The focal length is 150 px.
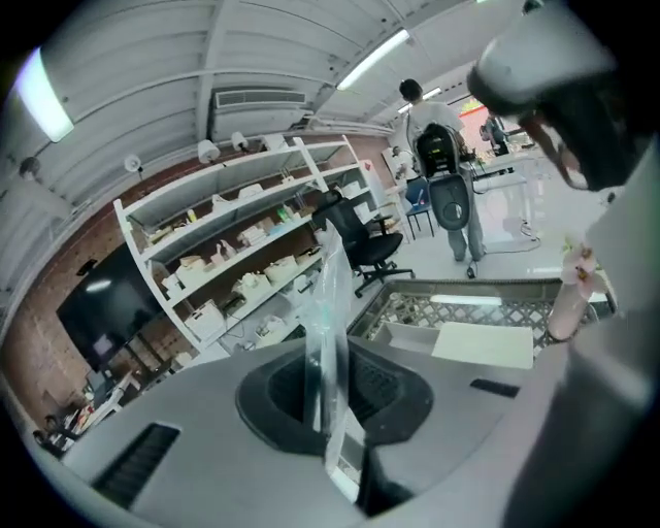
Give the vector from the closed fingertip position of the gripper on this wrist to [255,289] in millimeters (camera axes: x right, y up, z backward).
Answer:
(-638, -180, -1150)

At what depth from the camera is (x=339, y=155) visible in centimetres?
292.8

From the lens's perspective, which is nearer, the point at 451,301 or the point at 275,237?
the point at 451,301

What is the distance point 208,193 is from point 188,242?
0.61m

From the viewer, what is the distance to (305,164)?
235.4cm

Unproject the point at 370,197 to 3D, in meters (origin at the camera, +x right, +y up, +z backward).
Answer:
(0.731, 1.123, -2.525)

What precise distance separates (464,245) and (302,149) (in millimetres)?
2091

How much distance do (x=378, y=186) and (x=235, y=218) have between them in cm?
250.5

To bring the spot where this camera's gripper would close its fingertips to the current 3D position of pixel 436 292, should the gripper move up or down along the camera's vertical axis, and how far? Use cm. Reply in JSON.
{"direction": "down", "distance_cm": 3.2}

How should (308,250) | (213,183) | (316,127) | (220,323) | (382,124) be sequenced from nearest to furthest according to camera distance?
1. (220,323)
2. (213,183)
3. (308,250)
4. (316,127)
5. (382,124)

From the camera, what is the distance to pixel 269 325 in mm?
1441

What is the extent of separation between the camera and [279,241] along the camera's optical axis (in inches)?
83.12

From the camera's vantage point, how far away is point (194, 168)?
145.5 centimetres

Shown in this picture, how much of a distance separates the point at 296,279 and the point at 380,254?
31.66 inches

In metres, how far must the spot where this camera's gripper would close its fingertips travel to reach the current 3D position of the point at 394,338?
0.30

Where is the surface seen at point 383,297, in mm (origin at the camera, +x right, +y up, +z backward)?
(180, -116, -491)

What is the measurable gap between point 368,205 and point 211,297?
107.47 inches

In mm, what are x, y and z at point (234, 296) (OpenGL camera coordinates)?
(-939, -344, -1406)

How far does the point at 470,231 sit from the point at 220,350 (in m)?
2.90

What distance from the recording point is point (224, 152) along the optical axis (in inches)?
65.78

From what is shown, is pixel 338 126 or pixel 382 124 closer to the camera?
pixel 338 126

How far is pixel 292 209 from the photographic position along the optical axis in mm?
2228

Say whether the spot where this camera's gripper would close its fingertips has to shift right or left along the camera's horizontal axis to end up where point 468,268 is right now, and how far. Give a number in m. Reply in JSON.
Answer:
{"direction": "right", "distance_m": 1.303}

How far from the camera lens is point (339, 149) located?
2301mm

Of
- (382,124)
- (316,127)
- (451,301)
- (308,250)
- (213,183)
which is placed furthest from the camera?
(382,124)

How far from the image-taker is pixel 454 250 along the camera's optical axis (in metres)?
1.30

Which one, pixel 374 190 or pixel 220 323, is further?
pixel 374 190
